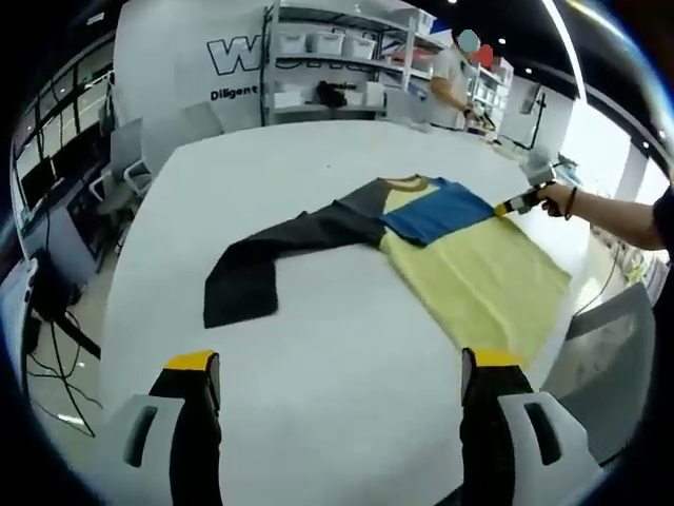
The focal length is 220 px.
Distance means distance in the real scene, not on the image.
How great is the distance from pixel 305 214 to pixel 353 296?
162 millimetres

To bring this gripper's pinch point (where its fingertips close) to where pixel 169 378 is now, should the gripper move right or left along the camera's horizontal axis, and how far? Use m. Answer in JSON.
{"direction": "left", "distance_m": 0.069}

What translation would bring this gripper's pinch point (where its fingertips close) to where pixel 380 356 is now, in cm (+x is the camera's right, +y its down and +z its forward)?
(4.0, 5.0, 7.5)

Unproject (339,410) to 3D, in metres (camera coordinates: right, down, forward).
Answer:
(-0.002, 0.136, 0.159)

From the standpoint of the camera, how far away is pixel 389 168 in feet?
1.77

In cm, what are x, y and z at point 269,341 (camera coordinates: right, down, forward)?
(-7.3, 8.8, 20.2)

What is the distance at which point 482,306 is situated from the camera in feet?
0.81

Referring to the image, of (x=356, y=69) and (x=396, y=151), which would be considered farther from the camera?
(x=356, y=69)

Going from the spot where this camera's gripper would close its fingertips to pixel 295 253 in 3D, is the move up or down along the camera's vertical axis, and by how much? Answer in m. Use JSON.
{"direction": "up", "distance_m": 0.050}

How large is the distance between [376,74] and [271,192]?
299.2 cm

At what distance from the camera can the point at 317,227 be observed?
328 millimetres

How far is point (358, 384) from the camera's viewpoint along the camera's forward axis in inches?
7.01

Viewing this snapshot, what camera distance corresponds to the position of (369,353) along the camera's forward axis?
0.20 metres

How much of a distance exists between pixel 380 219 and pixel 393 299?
0.477 feet

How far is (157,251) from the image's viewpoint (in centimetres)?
27.2

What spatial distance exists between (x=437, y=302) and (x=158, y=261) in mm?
399

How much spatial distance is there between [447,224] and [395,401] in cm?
30.6

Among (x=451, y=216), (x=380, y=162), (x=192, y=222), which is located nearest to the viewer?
(x=192, y=222)

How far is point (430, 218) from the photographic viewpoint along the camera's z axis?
1.225 feet

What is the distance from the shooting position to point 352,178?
1.549ft

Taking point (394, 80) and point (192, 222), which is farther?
point (394, 80)

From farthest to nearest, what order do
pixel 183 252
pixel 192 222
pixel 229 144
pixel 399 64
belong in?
pixel 399 64 → pixel 229 144 → pixel 192 222 → pixel 183 252

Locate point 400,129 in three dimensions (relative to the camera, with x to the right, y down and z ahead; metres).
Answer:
(0.300, -0.632, 0.994)

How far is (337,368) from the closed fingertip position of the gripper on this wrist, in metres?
0.09

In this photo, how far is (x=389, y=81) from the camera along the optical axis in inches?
94.77

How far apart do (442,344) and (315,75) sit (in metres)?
2.89
